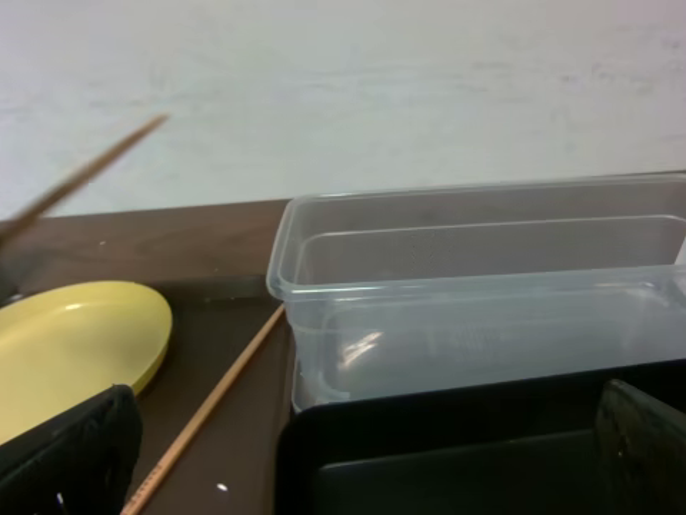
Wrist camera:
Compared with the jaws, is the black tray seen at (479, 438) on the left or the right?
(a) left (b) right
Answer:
b
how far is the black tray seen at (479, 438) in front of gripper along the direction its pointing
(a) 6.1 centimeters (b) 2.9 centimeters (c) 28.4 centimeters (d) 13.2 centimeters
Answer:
d
